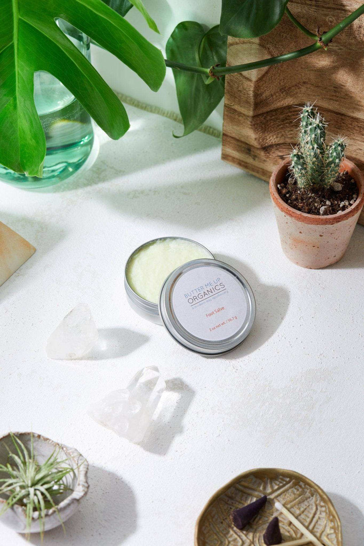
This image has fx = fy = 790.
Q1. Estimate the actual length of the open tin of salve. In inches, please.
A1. Roughly 3.8 inches.

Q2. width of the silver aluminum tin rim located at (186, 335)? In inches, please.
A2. Approximately 2.6 inches.

